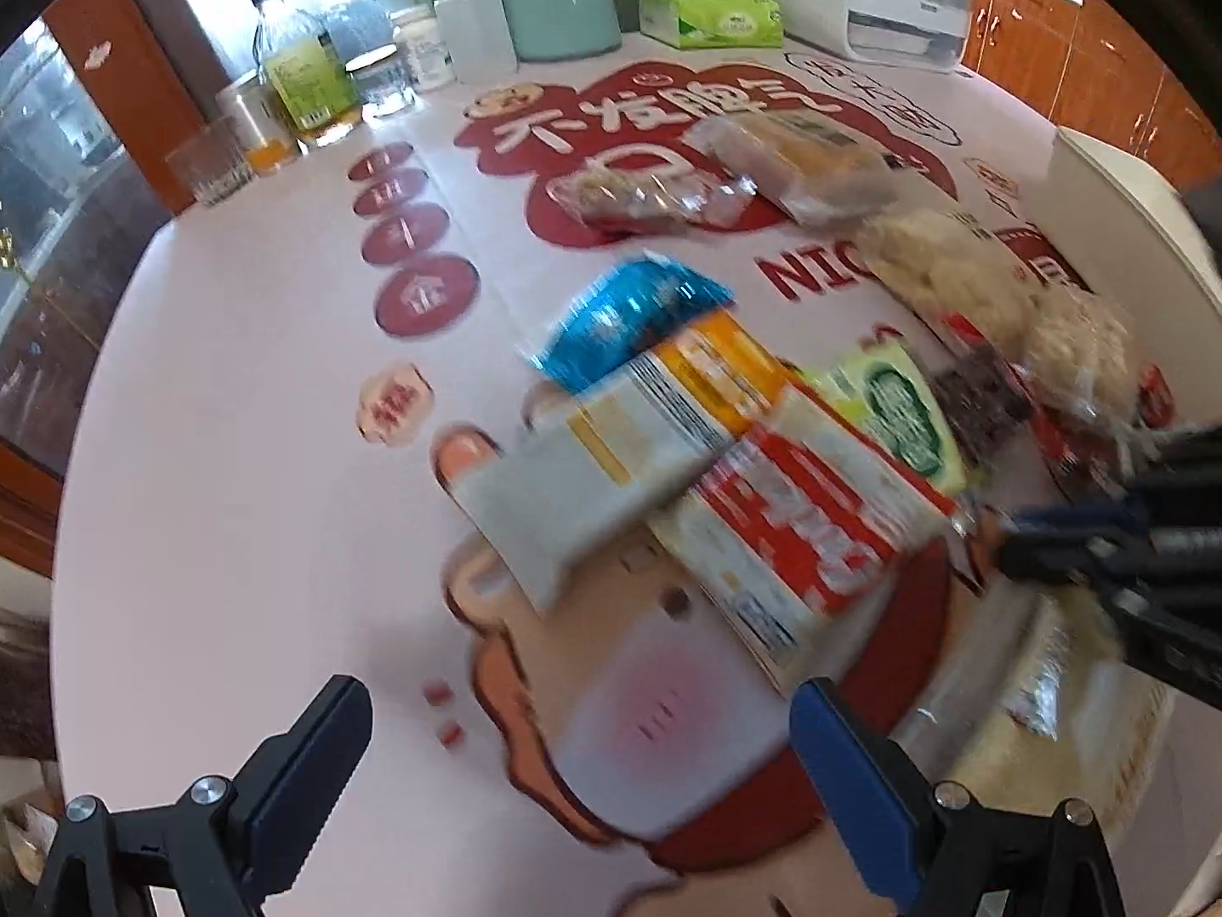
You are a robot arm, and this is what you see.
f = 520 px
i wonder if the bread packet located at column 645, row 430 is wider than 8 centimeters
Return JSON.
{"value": false}
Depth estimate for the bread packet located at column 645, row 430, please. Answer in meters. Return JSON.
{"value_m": 0.164}
